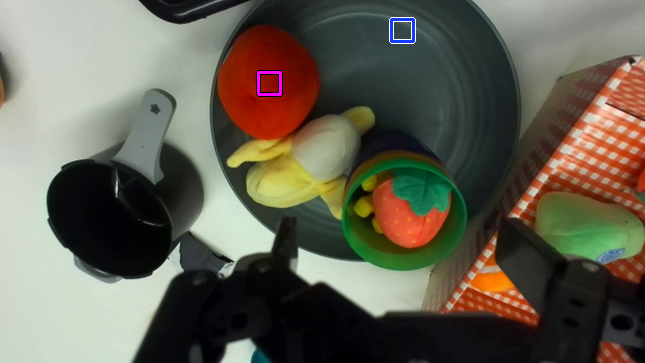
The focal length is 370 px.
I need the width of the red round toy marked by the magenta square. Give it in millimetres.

My estimate is 71 mm.

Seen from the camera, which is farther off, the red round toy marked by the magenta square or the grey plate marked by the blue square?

the grey plate

